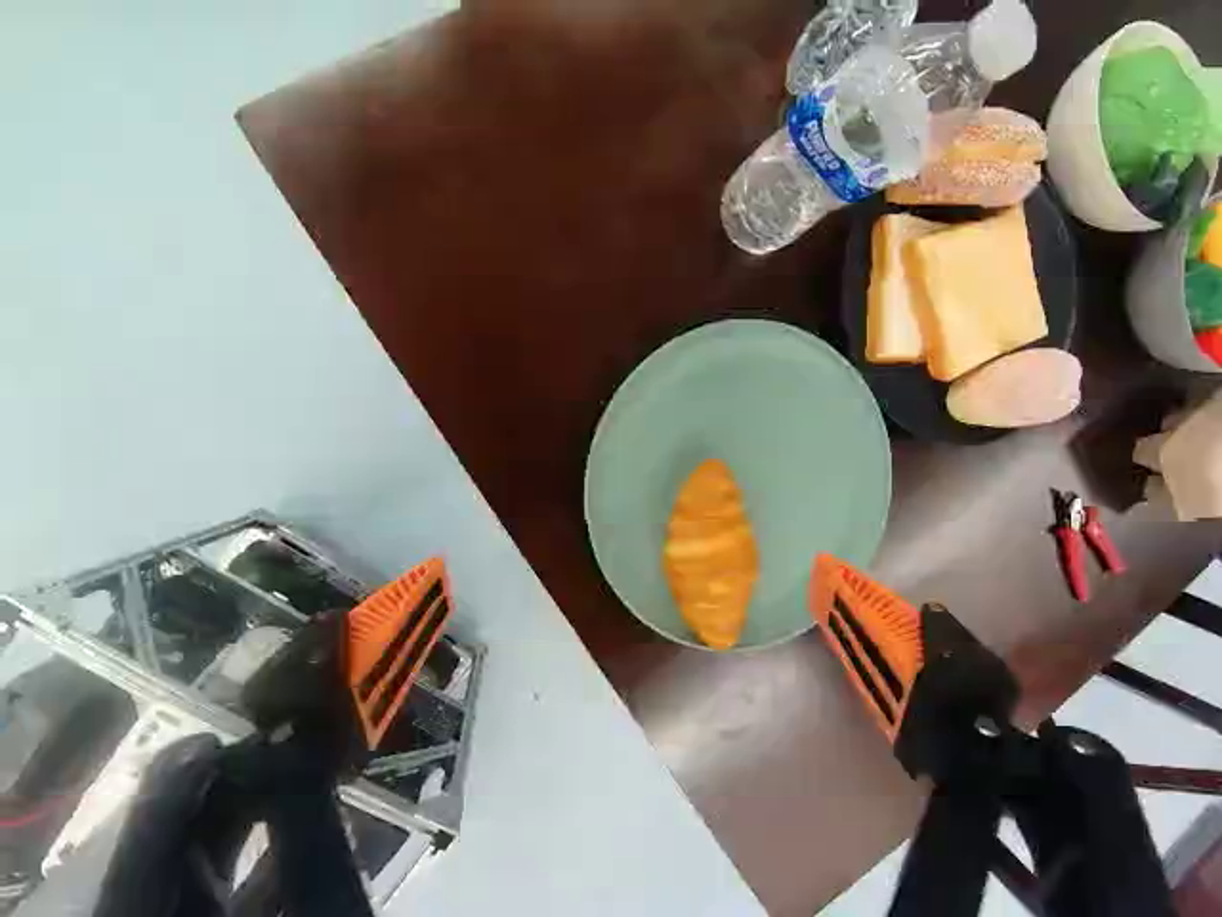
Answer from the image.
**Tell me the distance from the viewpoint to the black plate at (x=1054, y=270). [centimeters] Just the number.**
41.2

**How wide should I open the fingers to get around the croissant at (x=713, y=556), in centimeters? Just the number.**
6.8

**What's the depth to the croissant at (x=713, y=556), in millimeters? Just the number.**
326

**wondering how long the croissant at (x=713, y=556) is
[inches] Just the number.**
5.5

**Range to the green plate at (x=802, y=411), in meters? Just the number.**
0.373

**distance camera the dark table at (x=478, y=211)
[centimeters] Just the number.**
31.2

